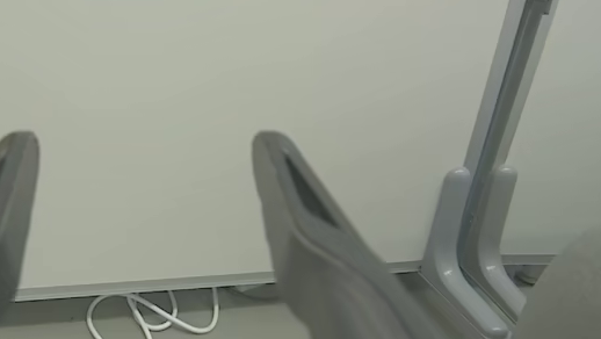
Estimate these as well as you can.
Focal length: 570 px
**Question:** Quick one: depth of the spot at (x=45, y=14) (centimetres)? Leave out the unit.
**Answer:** 58.8

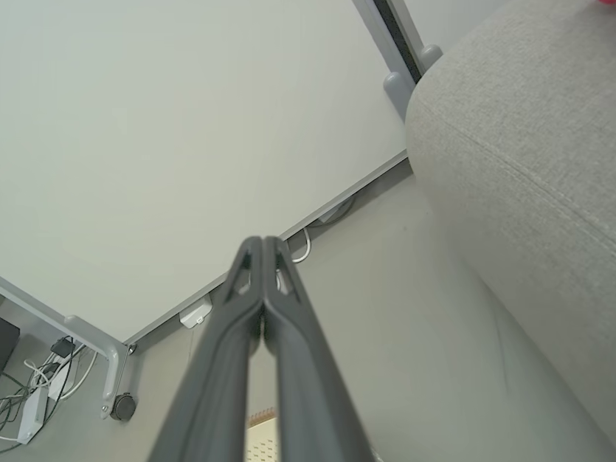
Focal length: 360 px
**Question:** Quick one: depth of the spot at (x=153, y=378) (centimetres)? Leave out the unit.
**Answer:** 93.1

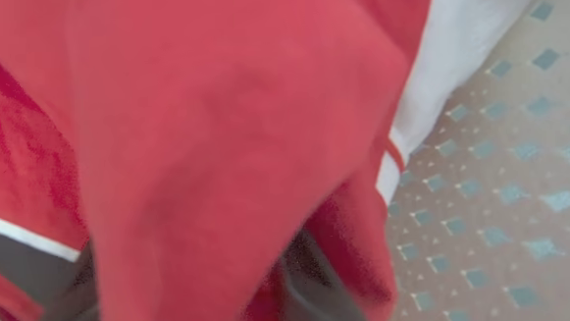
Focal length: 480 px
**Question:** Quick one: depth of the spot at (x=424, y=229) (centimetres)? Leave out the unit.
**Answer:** 15.3

